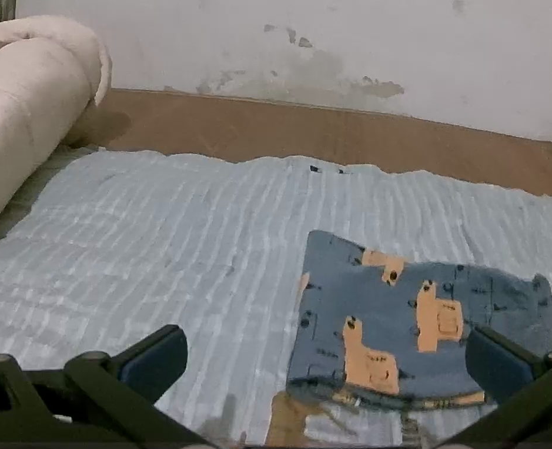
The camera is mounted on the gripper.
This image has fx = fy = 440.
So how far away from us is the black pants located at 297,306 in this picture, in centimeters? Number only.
No black pants in this image
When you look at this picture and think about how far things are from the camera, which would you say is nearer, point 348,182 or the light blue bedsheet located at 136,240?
light blue bedsheet located at 136,240
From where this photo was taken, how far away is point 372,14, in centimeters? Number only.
124.3
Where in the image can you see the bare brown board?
335,135
